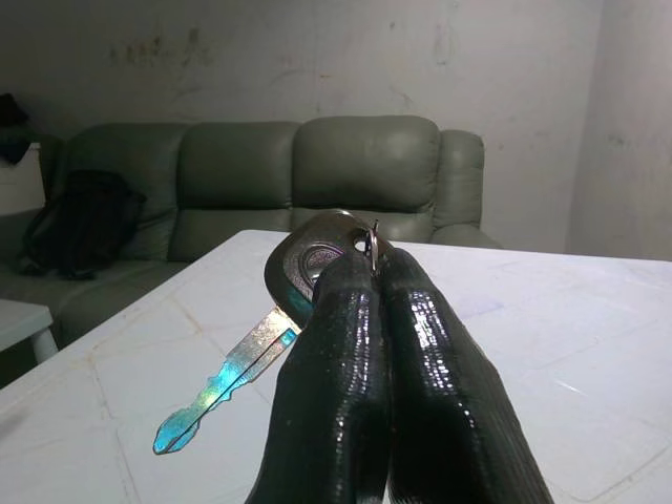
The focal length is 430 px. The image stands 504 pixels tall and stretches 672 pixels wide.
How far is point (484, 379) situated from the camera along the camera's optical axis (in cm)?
6.2

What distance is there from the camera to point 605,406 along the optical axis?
14.00 inches

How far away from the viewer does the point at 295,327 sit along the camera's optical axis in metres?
0.111

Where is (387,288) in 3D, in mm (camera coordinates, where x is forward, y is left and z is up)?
(77, -10, -7)

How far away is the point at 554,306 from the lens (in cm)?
54.3

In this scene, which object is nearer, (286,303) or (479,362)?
(479,362)

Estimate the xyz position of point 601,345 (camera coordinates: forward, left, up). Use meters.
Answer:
(0.448, -0.282, -0.104)

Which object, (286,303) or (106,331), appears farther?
(106,331)

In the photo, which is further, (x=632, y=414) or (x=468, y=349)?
(x=632, y=414)

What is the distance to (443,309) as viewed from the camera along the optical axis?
7.3 cm

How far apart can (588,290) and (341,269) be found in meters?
0.624

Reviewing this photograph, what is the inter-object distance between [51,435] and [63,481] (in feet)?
0.182

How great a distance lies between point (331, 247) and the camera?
11.1cm

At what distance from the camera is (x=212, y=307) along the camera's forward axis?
53.5 cm

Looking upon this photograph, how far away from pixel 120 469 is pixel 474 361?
12.53 inches

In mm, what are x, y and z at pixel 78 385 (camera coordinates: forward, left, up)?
(386, 234, -126)

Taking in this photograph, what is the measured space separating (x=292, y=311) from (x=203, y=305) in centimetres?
46.7

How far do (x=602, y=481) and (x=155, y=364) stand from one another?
0.381m

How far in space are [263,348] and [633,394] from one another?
0.396 meters

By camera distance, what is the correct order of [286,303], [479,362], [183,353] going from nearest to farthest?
[479,362]
[286,303]
[183,353]

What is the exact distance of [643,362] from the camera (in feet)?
1.371

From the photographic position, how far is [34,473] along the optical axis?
294mm

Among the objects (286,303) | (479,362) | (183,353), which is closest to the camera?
(479,362)
